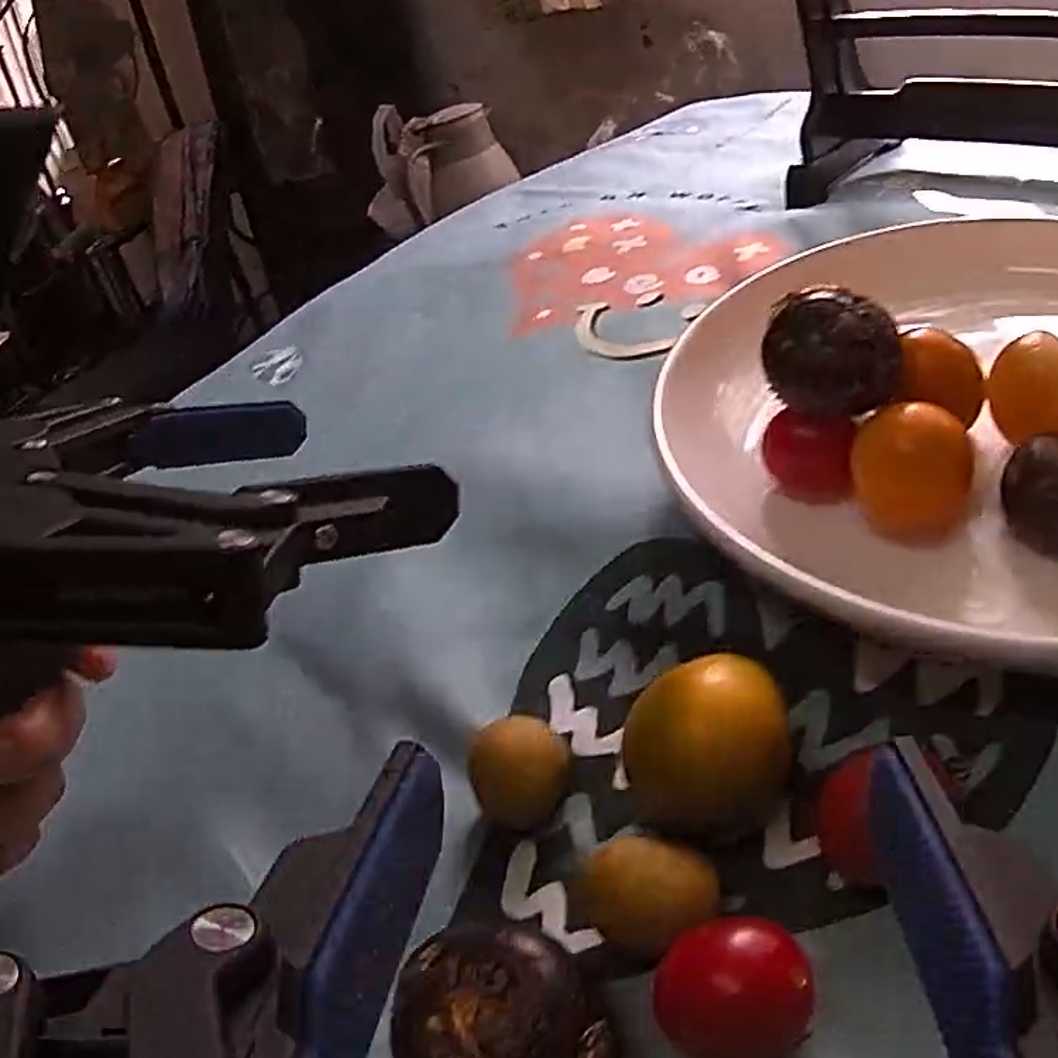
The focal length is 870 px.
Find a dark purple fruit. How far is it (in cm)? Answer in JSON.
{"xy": [830, 344], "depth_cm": 24.0}
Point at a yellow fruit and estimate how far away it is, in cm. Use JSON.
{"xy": [706, 734], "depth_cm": 18.2}
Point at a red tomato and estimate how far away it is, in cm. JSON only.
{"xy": [737, 1000], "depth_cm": 13.9}
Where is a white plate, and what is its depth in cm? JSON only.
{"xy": [971, 593], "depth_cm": 22.2}
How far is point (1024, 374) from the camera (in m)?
0.24
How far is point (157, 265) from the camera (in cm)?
179.7
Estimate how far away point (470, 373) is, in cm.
39.5
